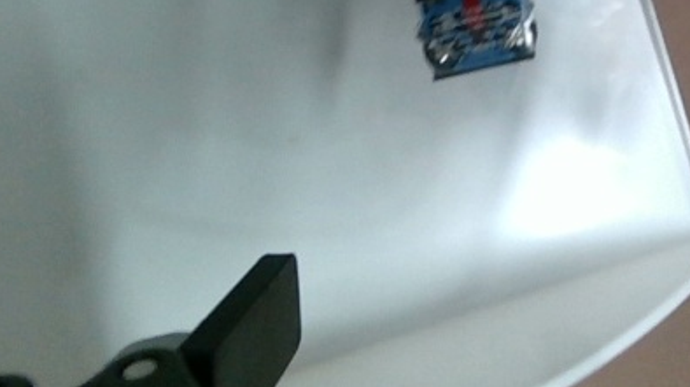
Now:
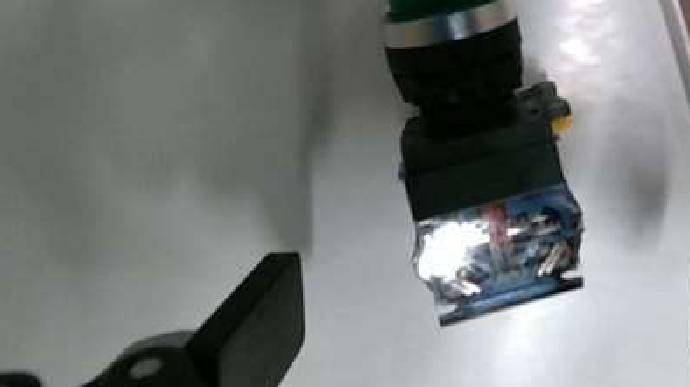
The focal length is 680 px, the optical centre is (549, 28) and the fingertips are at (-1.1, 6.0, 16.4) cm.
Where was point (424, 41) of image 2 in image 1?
out of view
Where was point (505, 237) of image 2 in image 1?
[478, 17]
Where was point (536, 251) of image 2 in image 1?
[501, 30]
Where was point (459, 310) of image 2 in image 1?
[447, 70]
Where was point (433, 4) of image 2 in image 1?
out of view
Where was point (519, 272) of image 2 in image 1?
[489, 44]
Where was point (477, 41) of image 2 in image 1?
out of view
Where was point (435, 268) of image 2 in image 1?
[430, 38]
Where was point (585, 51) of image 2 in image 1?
out of view
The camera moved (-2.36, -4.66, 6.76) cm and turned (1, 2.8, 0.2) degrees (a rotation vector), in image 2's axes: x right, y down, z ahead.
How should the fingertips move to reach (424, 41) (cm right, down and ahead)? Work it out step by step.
Match in image 1: out of view, so can't triangulate
Depth by eye ≈ 14.4 cm
Right of the camera = (x − centre x) × depth ÷ focal length = (424 − 549) × 14.4 ÷ 680 = -2.6 cm
Down from the camera = (y − centre y) × depth ÷ focal length = (41 − 28) × 14.4 ÷ 680 = 0.3 cm
From the fingertips = (right, down, depth) − fingertips = (-2.6, 0.3, 14.4) − (-1.1, 6.0, 16.4) = (-1.5, -5.7, -2.0) cm
Between the fingers? no
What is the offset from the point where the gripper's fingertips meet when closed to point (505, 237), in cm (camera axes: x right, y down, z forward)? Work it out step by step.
Match in image 1: (478, 17)
Lens distortion: small
Corrected for the turn = (478, 17) rotated by (-1, -2.8, -0.2) degrees = (444, 29)
Parallax in y = 29 − 237 = -208 px
Pixels from centre = 29 − 28 = 1 px
Depth = (focal length × move down − pixels from centre × move ahead) ÷ parallax = (680 × (-4.66) − 1 × 6.76) ÷ (-208) = (-3168.8 − 6.76) ÷ (-208) = -3175.56 ÷ (-208) = 15.3 cm
Right of the camera = (x − centre x) × depth ÷ focal length = (505 − 549) × 15.3 ÷ 680 = -1.0 cm
Down from the camera = (y − centre y) × depth ÷ focal length = (237 − 28) × 15.3 ÷ 680 = 4.7 cm
From the fingertips = (right, down, depth) − fingertips = (-1.0, 4.7, 15.3) − (-1.1, 6.0, 16.4) = (0.1, -1.3, -1.1) cm
Between the fingers? maybe
